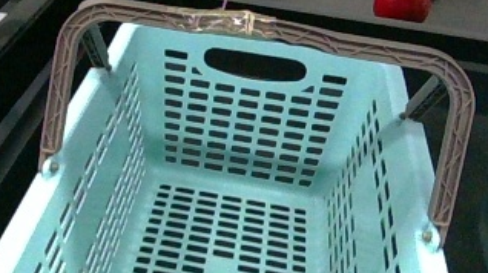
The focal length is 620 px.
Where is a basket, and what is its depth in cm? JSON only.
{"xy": [379, 218], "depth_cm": 50.5}
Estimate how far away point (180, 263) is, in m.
0.627
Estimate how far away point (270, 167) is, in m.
0.717
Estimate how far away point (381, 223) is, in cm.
49.8
